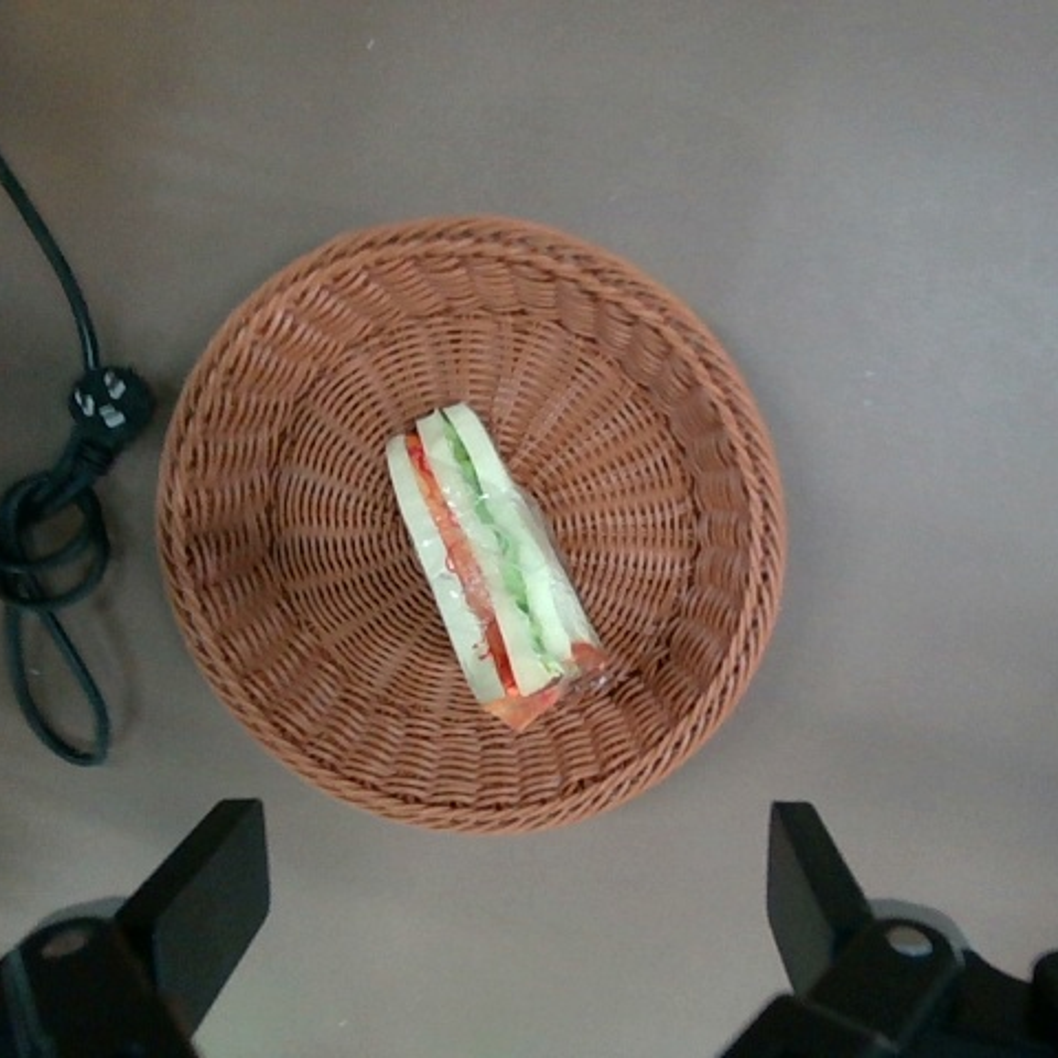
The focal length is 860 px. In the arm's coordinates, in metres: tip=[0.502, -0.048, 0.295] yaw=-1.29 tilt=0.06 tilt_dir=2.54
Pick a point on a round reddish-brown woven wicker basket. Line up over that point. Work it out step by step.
Round reddish-brown woven wicker basket: at (618, 413)
Going straight down, the gripper lands at: (586, 534)
Offset right in the picture ~ 0.016 m
Offset up in the picture ~ 0.061 m
Picture right, in the arm's axes = (cos(yaw), sin(yaw)) = (cos(-1.29), sin(-1.29)) = (0.277, -0.961)
Picture up, in the arm's axes = (-sin(yaw), cos(yaw)) = (0.961, 0.277)
Move = offset right * picture right + offset up * picture up = 0.016 * (0.277, -0.961) + 0.061 * (0.961, 0.277) = (0.063, 0.002) m
Goal = tip + move = (0.502, -0.048) + (0.063, 0.002) = (0.565, -0.046) m
Distance to move = sqrt(0.063**2 + 0.002**2) = 0.063 m
Lined up to begin with (within 0.02 m)? 0.063 >= 0.02, so no
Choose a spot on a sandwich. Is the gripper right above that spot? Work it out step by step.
Sandwich: at (521, 629)
Going straight down, the gripper lands at: (586, 534)
Offset right in the picture ~ -0.022 m
Offset up in the picture ~ -0.019 m
Picture right, in the arm's axes = (cos(yaw), sin(yaw)) = (cos(-1.29), sin(-1.29)) = (0.277, -0.961)
Picture up, in the arm's axes = (-sin(yaw), cos(yaw)) = (0.961, 0.277)
Move = offset right * picture right + offset up * picture up = -0.022 * (0.277, -0.961) + (-0.019) * (0.961, 0.277) = (-0.024, 0.016) m
Goal = tip + move = (0.502, -0.048) + (-0.024, 0.016) = (0.478, -0.032) m
Distance to move = sqrt((-0.024)**2 + 0.016**2) = 0.029 m
Lined up (within 0.02 m)? 0.029 >= 0.02, so no
